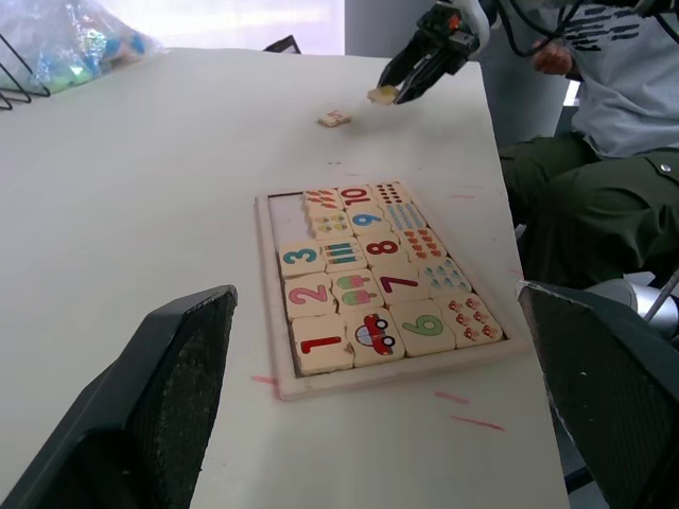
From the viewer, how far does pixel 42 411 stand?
18.3cm

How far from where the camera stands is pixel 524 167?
91.5 cm

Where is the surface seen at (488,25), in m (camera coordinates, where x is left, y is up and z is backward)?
(-0.153, 0.236, -0.428)

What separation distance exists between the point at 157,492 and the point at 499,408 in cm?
16.8

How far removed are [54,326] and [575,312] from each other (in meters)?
0.249

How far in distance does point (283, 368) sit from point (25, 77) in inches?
24.36

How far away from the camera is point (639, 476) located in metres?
0.063

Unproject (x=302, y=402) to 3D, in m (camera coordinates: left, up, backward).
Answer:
(0.017, -0.068, -0.190)

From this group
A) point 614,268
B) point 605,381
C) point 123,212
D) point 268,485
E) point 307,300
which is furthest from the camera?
point 614,268

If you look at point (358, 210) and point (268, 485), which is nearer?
point (268, 485)

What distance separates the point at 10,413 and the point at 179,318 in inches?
6.82

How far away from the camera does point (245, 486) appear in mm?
161

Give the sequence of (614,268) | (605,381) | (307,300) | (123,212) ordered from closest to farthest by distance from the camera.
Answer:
(605,381)
(307,300)
(123,212)
(614,268)

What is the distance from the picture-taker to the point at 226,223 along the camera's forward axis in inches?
12.25

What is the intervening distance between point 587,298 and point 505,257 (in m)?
0.214

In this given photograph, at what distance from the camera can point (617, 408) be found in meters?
0.068

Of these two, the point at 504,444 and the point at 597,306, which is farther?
the point at 504,444

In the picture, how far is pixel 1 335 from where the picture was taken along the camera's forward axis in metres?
0.218

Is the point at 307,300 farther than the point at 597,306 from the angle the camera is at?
Yes

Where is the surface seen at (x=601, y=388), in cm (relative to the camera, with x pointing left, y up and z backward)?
(-4.6, -2.4, -7.2)

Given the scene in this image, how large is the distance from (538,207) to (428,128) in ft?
1.578

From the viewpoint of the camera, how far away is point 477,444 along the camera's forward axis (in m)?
0.176

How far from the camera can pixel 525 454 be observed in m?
0.173
